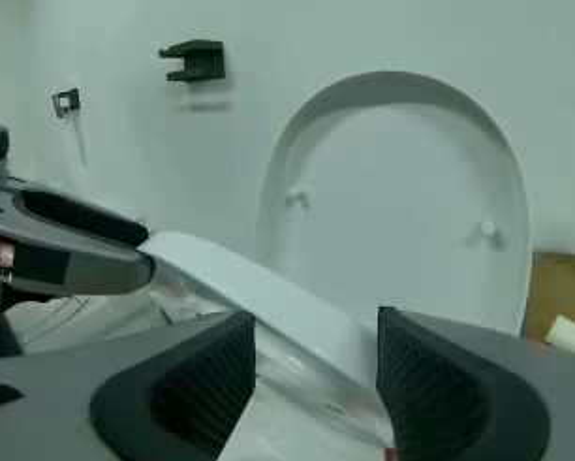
### Which is closer to the camera if you compare the point at (x=147, y=127) and the lid seen at (x=393, y=194)? If it isn't there, say "can't see it".
It looks like the lid seen at (x=393, y=194) is nearer.

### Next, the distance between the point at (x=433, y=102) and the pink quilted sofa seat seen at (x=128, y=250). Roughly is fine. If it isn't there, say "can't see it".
can't see it

### The point at (x=252, y=413) is less than 22 centimeters from camera, true? Yes or no?
no

### Give the depth of the seat seen at (x=260, y=302) relative to the camera. Roughly is fine. If it isn't there, say "can't see it".
Estimated at 12 centimeters.

### Work out how far the point at (x=570, y=102) is from the camera's viewpoint. Roughly is fine.
Roughly 31 centimeters.

